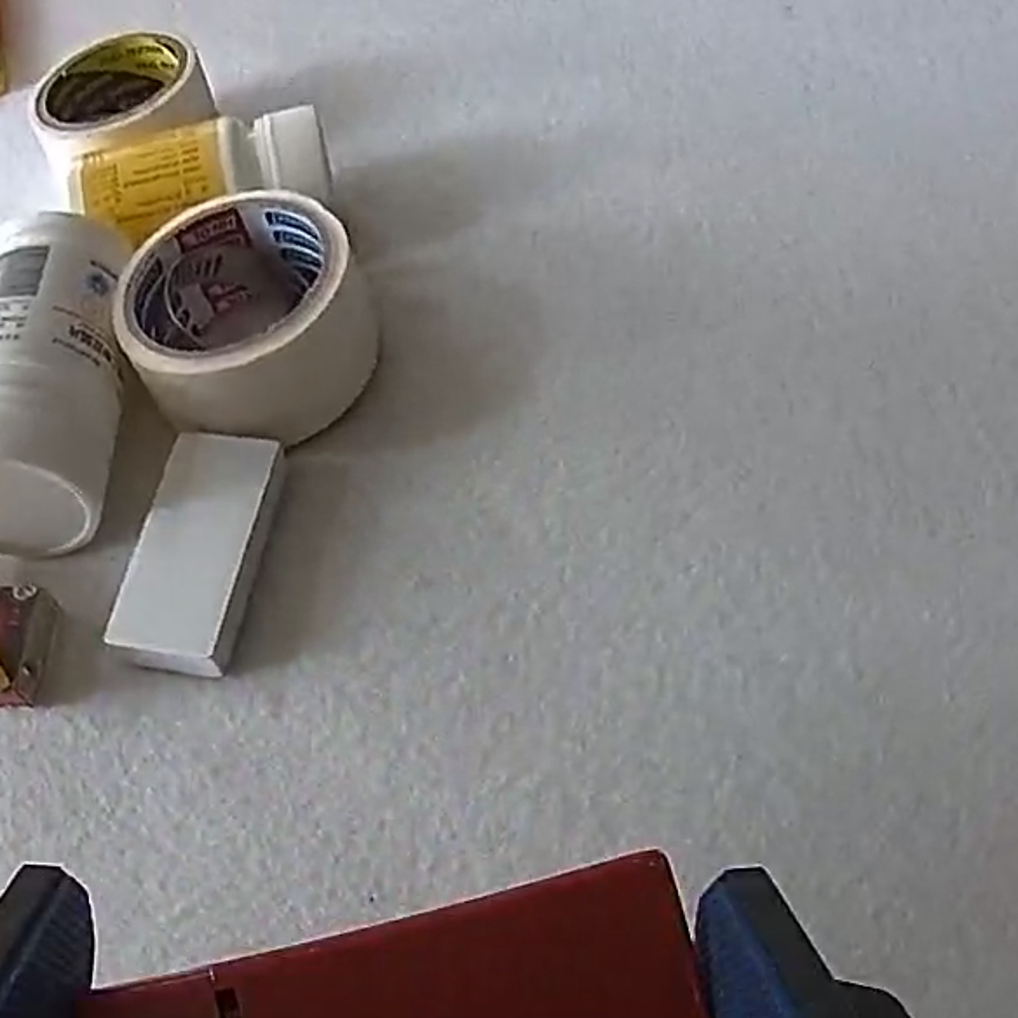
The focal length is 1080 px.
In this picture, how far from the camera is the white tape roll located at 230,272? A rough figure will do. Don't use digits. nine inches
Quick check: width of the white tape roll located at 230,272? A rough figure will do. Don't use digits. two inches
